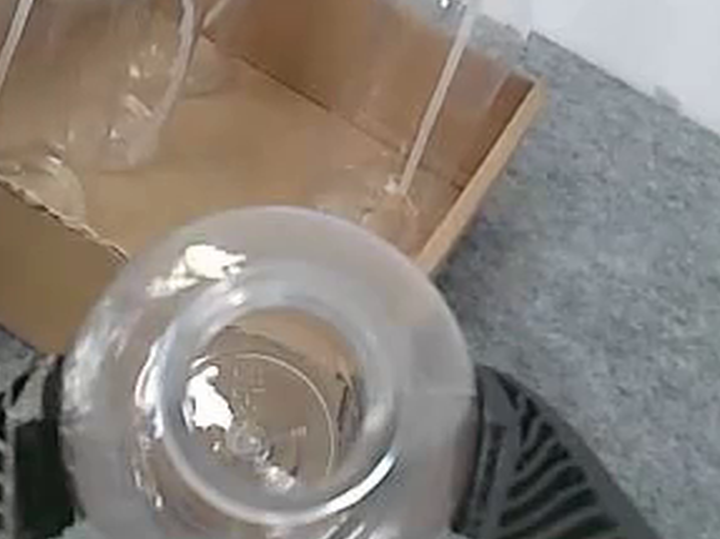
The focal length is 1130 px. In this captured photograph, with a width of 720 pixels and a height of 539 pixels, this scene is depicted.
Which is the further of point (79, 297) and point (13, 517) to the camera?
point (79, 297)

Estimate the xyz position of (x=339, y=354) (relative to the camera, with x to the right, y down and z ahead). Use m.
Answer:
(-0.002, 0.009, 0.120)

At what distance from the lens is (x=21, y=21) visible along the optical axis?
0.28 m

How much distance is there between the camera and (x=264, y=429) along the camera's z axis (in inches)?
4.69

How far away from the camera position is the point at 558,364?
36.8 centimetres

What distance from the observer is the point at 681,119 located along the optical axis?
1.618 ft

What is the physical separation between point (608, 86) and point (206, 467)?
40.7cm

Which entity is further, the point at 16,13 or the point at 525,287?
the point at 525,287

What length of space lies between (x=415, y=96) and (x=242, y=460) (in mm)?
266

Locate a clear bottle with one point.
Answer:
[267, 419]

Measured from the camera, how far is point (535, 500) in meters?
0.11

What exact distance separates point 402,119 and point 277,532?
0.913 feet

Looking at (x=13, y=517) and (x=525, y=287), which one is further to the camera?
(x=525, y=287)

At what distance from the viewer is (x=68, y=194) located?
340 mm

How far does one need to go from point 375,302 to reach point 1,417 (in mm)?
40

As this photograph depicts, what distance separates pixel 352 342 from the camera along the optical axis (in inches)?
4.70

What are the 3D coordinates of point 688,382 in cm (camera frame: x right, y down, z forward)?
(10.7, 3.6, 38.4)

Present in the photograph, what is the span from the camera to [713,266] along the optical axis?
430 mm
